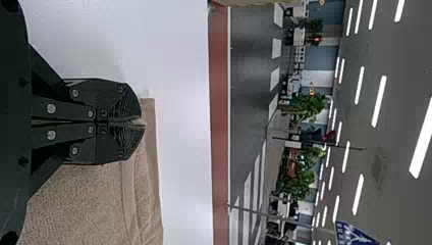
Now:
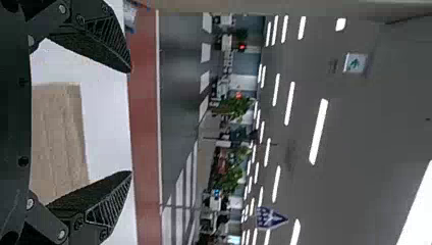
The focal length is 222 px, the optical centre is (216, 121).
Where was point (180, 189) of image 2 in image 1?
[248, 190]
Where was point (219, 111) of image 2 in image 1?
[290, 110]
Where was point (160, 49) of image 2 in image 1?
[231, 47]
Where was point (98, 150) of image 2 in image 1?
[176, 172]
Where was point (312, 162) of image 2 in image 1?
[414, 174]
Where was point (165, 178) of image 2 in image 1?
[234, 178]
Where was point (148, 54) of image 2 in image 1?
[220, 53]
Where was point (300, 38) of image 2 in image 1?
[397, 20]
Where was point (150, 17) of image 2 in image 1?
[222, 14]
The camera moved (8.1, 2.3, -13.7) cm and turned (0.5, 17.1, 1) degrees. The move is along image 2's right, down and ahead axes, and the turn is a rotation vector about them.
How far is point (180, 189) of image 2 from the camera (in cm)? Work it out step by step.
Match in image 1: (248, 190)
Lens distortion: small
Corrected for the turn = (248, 190) rotated by (-0.5, -17.1, -1) degrees = (182, 192)
Parallax in y = 192 - 189 = 3 px, too small to triangulate
Depth by eye ~ 508.4 cm
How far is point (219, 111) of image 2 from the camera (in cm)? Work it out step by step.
Match in image 1: (290, 110)
Lens distortion: small
Corrected for the turn = (290, 110) rotated by (-0.5, -17.1, -1) degrees = (221, 112)
Parallax in x = 221 - 219 = 2 px, too small to triangulate
Depth by eye ~ 904.1 cm
